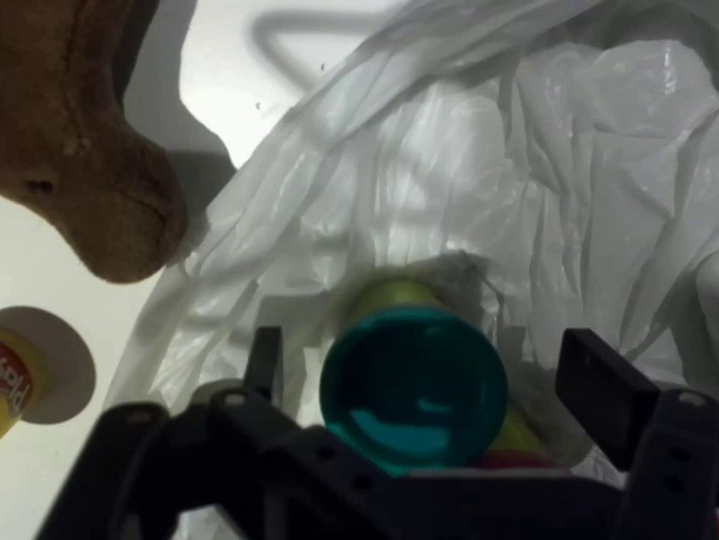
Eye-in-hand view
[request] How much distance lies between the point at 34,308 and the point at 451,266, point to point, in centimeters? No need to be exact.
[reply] 16 centimeters
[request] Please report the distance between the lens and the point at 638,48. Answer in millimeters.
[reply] 171 millimeters
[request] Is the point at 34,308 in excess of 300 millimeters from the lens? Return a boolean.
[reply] false
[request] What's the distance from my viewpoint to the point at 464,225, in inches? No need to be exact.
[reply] 7 inches
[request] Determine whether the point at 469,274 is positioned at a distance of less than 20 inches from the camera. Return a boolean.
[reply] true
